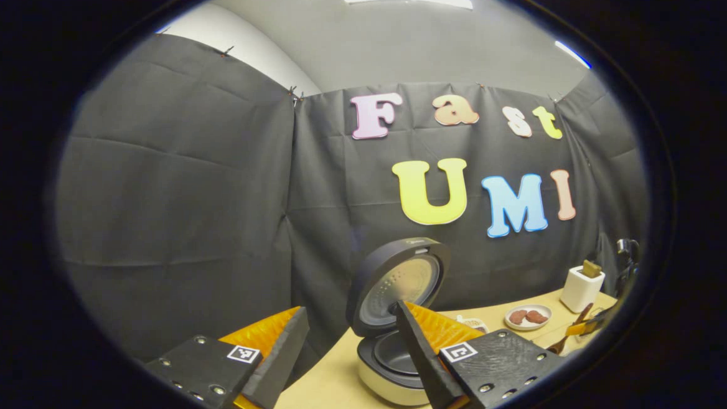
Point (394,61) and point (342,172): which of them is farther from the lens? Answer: point (394,61)
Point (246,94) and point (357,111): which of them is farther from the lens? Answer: point (357,111)
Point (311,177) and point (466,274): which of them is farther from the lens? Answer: point (311,177)
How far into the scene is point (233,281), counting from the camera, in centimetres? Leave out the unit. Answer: 58.7
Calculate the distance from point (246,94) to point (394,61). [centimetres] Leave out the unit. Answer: 221.4
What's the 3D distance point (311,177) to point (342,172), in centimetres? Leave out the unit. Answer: 16.6
